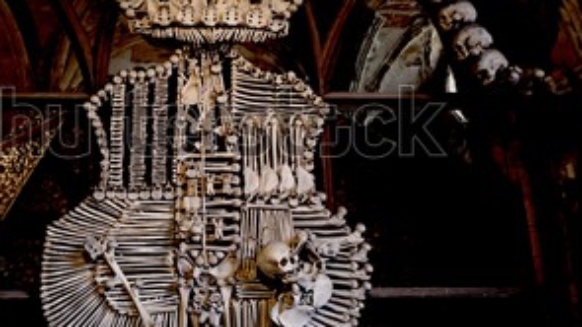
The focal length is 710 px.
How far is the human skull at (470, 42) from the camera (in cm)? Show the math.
Opposite edges: (453, 51), (488, 30)
Physical size ~ 15.7 cm
Size in pixels = sqrt((488 - 453)**2 + (51 - 30)**2) = 41 px
Distance = focal length * physical size / size in pixels = 710 * 15.7 / 41 = 271.9 cm
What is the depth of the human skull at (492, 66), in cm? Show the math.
Opposite edges: (477, 77), (502, 52)
Physical size ~ 13.5 cm
Size in pixels = sqrt((502 - 477)**2 + (77 - 52)**2) = 35 px
Distance = focal length * physical size / size in pixels = 710 * 13.5 / 35 = 273.9 cm
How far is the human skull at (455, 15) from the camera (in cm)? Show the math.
Opposite edges: (437, 23), (475, 8)
Physical size ~ 16.0 cm
Size in pixels = sqrt((475 - 437)**2 + (23 - 8)**2) = 41 px
Distance = focal length * physical size / size in pixels = 710 * 16.0 / 41 = 277.1 cm
